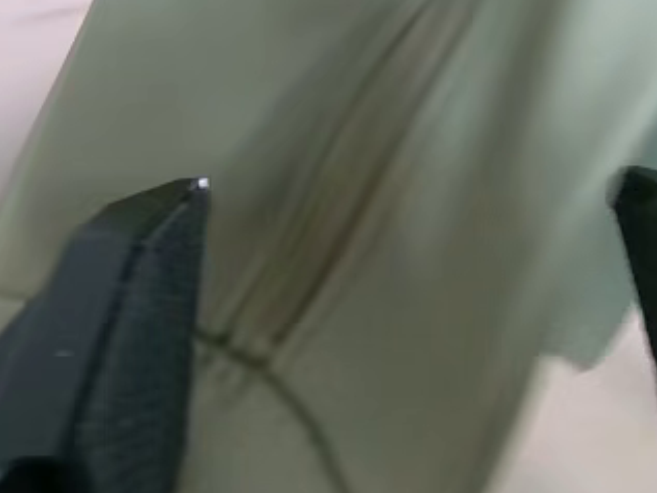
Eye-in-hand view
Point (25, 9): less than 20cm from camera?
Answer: no
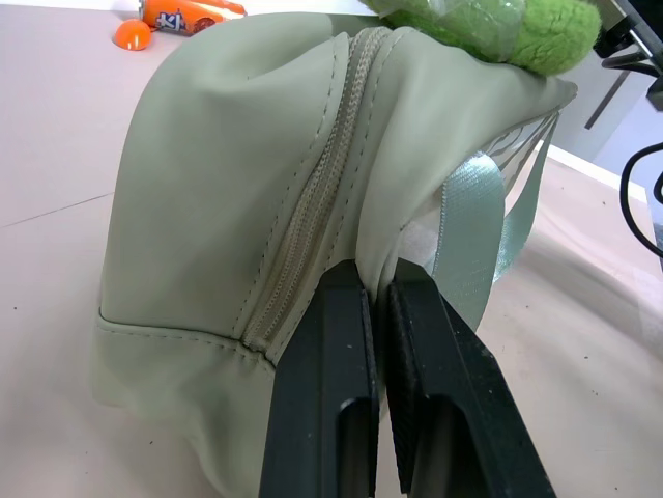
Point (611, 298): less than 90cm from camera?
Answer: yes
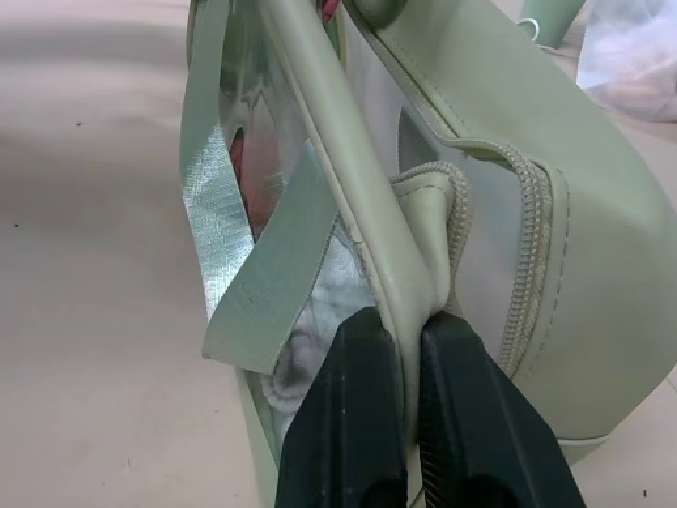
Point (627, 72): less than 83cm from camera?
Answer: yes
